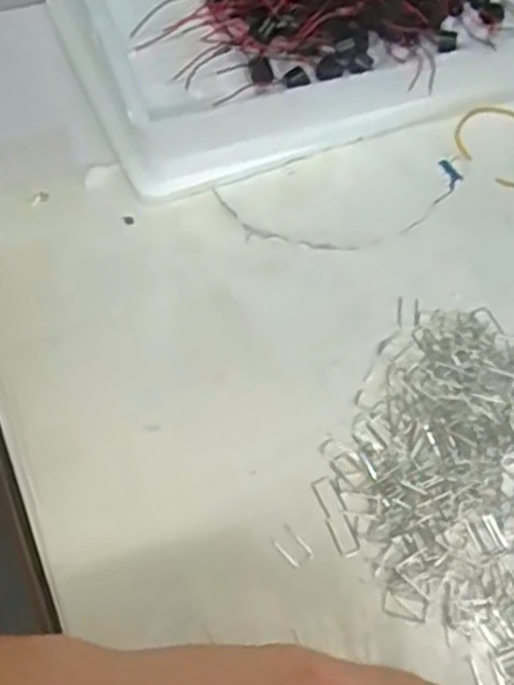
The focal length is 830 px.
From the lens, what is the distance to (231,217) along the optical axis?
397mm

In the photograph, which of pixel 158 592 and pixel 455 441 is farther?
pixel 455 441

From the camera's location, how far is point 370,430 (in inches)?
13.69

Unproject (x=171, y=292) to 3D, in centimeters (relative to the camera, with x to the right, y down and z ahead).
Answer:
(-3.9, -2.3, 38.0)

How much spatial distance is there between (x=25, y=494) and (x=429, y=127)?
0.896 ft

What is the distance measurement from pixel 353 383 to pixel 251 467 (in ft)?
0.190

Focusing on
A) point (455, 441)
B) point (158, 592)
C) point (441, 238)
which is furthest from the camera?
point (441, 238)

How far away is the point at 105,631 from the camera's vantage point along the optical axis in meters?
0.303

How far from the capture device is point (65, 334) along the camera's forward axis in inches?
14.38

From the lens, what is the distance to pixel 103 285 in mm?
380

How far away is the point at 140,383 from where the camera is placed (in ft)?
1.164

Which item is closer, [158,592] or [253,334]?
[158,592]

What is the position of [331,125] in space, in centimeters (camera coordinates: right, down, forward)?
(3.7, -11.0, 41.0)

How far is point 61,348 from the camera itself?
0.360 metres

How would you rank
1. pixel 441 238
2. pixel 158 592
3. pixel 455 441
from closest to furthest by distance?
1. pixel 158 592
2. pixel 455 441
3. pixel 441 238

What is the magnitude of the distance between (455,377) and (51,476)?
17.2cm

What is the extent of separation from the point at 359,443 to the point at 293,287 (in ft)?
0.269

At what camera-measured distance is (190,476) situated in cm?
33.7

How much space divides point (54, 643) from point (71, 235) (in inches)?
7.39

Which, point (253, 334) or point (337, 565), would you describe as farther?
point (253, 334)

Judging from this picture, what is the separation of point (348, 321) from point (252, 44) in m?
0.143

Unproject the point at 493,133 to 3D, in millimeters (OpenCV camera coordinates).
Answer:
(129, -114, 437)

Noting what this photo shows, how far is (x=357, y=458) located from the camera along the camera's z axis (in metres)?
0.342
